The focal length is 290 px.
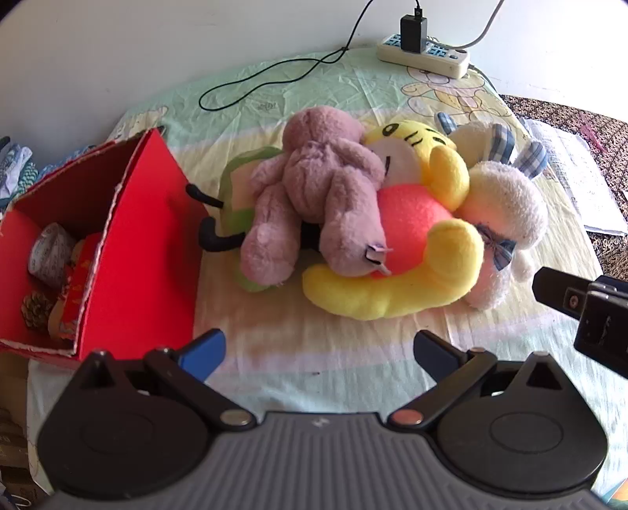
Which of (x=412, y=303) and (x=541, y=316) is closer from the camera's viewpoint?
(x=412, y=303)

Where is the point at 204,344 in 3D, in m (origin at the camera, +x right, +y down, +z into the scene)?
(-0.049, 0.035, 0.110)

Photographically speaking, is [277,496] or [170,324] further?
[170,324]

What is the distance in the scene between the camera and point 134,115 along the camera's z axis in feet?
1.565

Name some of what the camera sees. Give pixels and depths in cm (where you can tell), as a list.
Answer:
- pink belly (408, 235): 17.8 cm
- red box (137, 243): 17.7 cm
- mauve bear (314, 188): 18.6 cm
- green toy (236, 184): 22.8 cm
- tape roll (51, 255)
- pine cone (35, 314)

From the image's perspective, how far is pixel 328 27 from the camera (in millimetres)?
438

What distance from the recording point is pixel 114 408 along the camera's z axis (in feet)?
0.169

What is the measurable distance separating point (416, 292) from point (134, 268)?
192 mm

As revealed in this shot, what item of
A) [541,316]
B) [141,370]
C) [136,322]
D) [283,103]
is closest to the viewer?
[141,370]

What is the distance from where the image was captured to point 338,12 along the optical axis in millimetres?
407

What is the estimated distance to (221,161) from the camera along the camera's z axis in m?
0.348

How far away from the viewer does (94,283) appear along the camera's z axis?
131mm

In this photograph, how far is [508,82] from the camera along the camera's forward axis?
20.73 inches

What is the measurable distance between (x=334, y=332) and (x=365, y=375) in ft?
0.141

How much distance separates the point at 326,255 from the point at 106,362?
0.405 ft

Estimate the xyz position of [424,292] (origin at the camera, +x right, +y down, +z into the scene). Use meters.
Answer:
(0.065, 0.020, 0.179)

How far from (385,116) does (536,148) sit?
0.696 ft

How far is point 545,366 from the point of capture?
2.77 inches
